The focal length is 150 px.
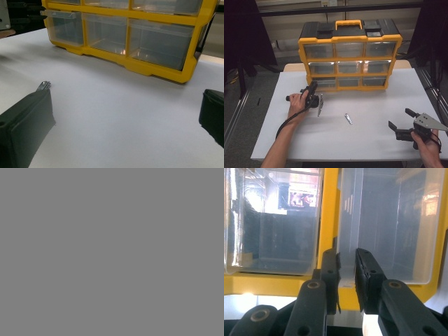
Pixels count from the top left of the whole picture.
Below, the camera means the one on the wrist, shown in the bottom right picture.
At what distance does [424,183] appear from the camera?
0.124 meters

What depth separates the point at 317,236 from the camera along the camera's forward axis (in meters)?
0.124

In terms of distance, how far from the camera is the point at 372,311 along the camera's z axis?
0.080m

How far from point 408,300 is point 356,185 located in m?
0.075

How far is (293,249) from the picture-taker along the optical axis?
0.413ft

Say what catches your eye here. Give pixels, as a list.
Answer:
- clear drawer [379, 220]

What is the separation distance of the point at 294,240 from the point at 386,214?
0.274 feet

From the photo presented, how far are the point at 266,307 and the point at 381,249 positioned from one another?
0.361 feet

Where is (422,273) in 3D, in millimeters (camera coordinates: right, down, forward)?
(71, 18, 126)

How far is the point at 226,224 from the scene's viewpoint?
0.399 feet

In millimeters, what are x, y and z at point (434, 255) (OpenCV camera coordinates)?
(84, 3, 131)

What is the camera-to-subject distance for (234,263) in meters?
0.126

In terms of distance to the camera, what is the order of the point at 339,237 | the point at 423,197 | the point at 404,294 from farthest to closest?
the point at 423,197, the point at 339,237, the point at 404,294

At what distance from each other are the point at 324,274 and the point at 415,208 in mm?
105

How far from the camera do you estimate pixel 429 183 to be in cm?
11.9

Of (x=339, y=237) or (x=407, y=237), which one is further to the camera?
(x=407, y=237)

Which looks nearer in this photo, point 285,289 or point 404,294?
point 404,294

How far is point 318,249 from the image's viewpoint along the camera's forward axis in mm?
121
